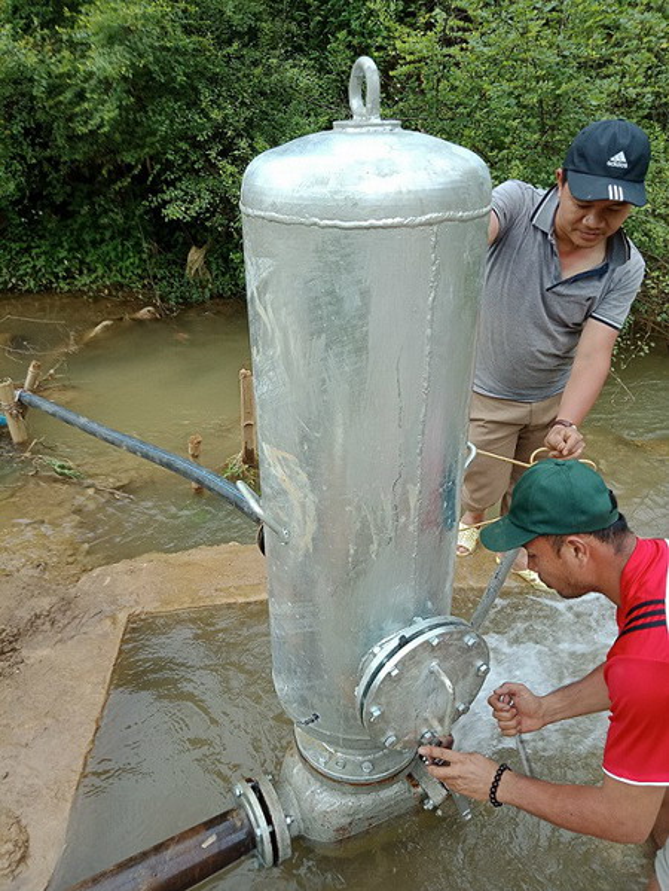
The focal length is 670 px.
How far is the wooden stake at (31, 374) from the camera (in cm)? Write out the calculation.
Endpoints: (37, 360), (28, 392)
Actual size ≈ 25.4 cm
Size in pixels = √((37 - 28)² + (392 - 360)²) = 33 px
Distance = focal length · actual size / size in pixels = 670 · 25.4 / 33 = 515.7 cm
